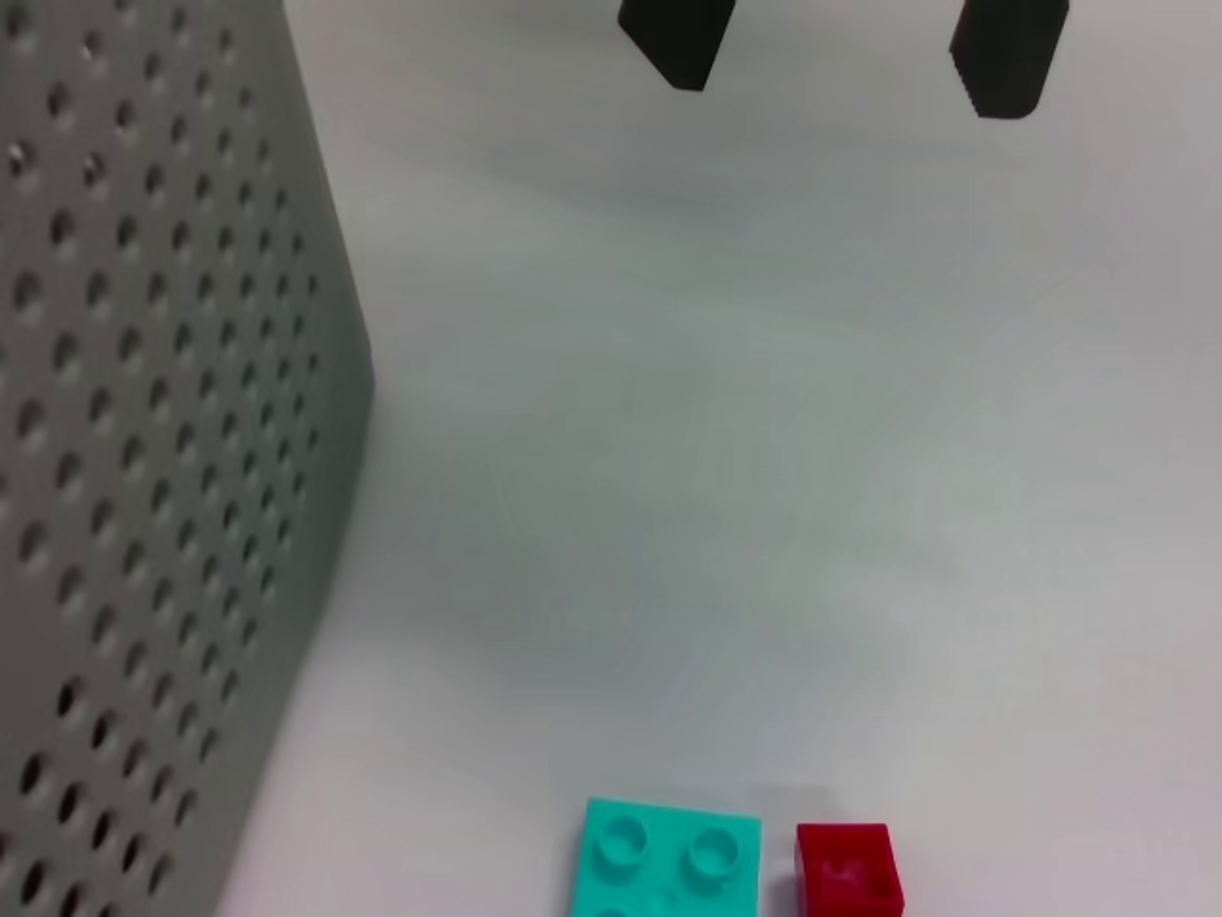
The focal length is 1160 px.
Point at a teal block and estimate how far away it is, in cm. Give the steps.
Location: (655, 860)
Edge pixels: (578, 857), (757, 867)
Apparent span = sqrt((757 - 578)^2 + (867 - 857)^2) = 179 px
True span ≈ 3.1 cm
Depth = focal length * true span / apparent span = 1160 * 3.1 / 179 = 20.1 cm
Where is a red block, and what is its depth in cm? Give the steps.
Location: (846, 860)
Edge pixels: (799, 870), (896, 870)
Apparent span = 896 - 799 = 97 px
True span ≈ 1.6 cm
Depth = focal length * true span / apparent span = 1160 * 1.6 / 97 = 19.1 cm
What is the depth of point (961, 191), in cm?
30.4
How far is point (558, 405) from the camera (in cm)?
27.0
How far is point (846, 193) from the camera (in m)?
0.306
